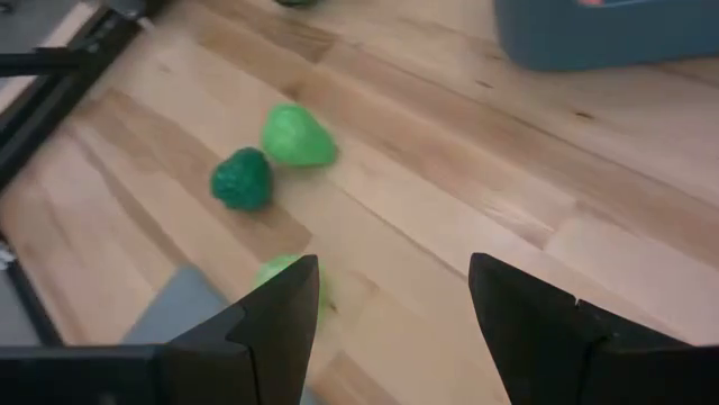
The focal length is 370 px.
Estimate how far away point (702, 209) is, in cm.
22.3
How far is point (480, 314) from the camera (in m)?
0.098
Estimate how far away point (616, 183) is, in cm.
24.3
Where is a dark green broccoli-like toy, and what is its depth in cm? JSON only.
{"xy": [240, 181], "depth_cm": 29.6}
